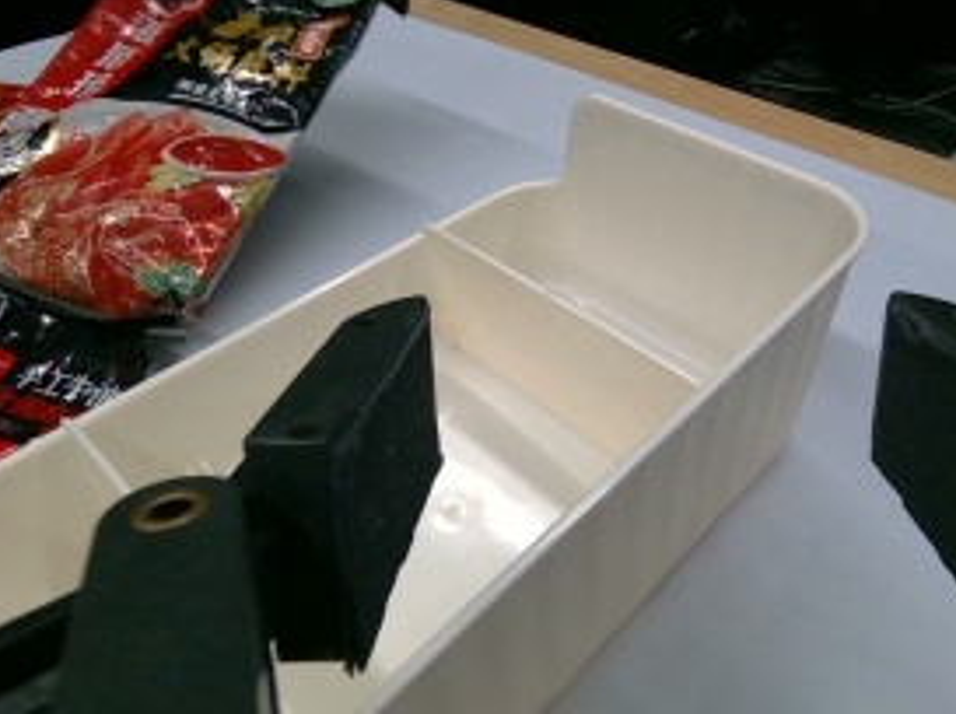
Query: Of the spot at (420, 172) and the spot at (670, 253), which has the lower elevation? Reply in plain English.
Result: The spot at (420, 172) is lower.
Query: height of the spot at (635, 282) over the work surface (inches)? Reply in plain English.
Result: Its height is 0.9 inches.
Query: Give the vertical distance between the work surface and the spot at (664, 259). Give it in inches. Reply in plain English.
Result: Its height is 1.6 inches.
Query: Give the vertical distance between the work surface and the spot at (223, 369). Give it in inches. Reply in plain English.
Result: Its height is 1.8 inches.
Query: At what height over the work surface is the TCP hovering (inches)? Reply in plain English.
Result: I'd estimate 5.4 inches.
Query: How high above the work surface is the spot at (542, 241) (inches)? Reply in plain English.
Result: It's 1.0 inches up.
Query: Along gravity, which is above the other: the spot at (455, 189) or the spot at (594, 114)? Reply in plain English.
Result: It's the spot at (594, 114).
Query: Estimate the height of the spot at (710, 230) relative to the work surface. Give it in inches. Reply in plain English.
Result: It's 2.4 inches up.
